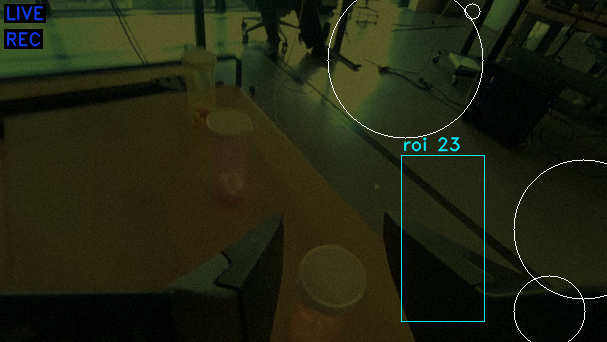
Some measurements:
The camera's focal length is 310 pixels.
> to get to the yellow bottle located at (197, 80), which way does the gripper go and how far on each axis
left: 4.0 inches; up: 1.5 inches; forward: 6.3 inches
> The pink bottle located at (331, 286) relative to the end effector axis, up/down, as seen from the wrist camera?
down: 1.0 inches
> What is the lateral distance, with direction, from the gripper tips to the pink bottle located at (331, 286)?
left: 0.1 inches
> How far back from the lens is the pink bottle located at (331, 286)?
4.5 inches
